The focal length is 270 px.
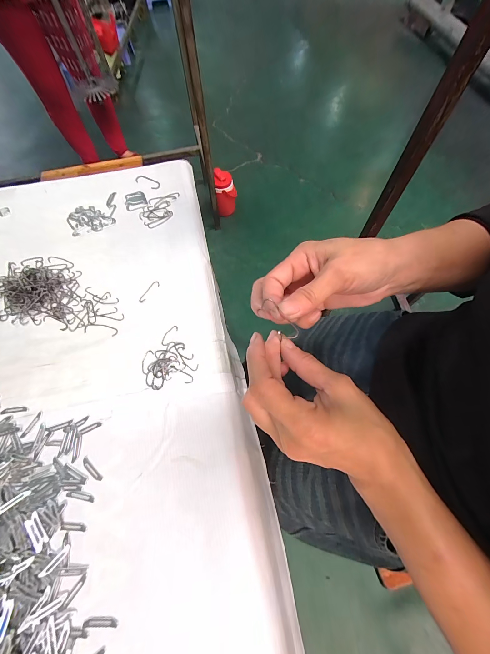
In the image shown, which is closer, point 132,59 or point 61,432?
point 61,432

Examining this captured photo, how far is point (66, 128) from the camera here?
1104mm

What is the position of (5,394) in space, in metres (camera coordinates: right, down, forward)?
(-0.303, 0.085, 0.336)

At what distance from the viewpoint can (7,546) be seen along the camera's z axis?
263mm

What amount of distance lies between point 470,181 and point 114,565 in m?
2.492

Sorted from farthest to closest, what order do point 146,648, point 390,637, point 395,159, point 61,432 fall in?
point 395,159, point 390,637, point 61,432, point 146,648

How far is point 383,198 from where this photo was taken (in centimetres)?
61.1

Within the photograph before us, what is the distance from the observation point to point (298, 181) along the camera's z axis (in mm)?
1659

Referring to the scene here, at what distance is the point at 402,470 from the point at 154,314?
331 mm

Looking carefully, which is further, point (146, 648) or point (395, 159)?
point (395, 159)

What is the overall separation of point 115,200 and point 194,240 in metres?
0.165

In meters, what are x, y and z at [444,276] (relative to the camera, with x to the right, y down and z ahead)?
(0.183, -0.046, 0.243)

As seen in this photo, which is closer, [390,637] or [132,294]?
[132,294]

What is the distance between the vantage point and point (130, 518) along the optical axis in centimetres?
28.3

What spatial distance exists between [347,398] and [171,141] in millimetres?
1998

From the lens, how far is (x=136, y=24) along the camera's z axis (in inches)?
49.81

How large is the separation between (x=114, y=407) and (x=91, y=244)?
26.7 cm

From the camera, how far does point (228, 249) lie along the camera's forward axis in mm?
1425

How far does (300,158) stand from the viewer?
1892 mm

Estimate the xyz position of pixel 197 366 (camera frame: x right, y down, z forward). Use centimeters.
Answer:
(-6.2, 5.2, 35.3)

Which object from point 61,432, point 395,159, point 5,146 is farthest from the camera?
point 395,159

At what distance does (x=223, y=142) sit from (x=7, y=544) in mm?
2086

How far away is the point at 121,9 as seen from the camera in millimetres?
1305
